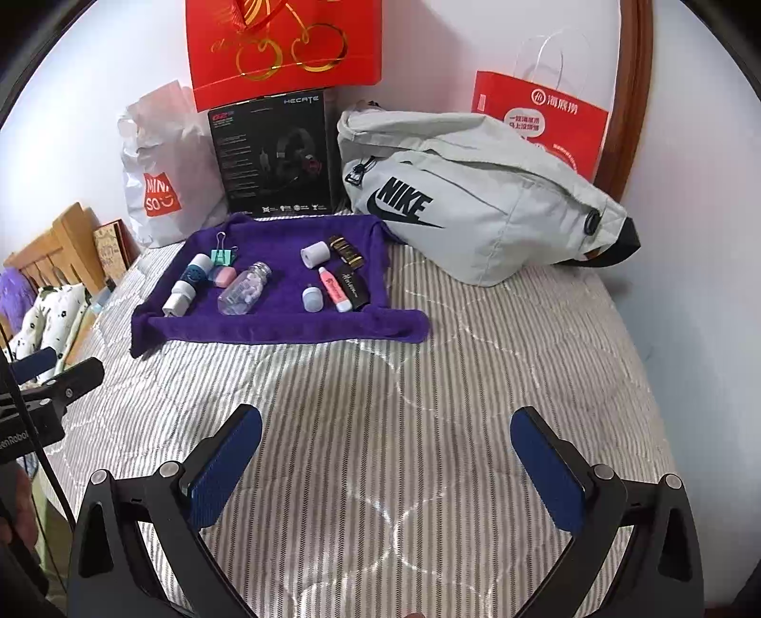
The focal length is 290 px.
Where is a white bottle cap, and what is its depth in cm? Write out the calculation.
Pixel: (315, 254)
Edges: (302, 260), (329, 249)
Apparent size = √((329 − 302)² + (260 − 249)²) = 29 px
Actual size ≈ 4.0 cm
Distance = focal length × actual size ÷ apparent size = 290 × 4.0 ÷ 29 = 40.0 cm
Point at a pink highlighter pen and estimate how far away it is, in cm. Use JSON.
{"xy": [336, 294], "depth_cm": 34.5}
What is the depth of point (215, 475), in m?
0.07
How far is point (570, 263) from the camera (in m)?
0.41
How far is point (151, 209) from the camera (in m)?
0.38
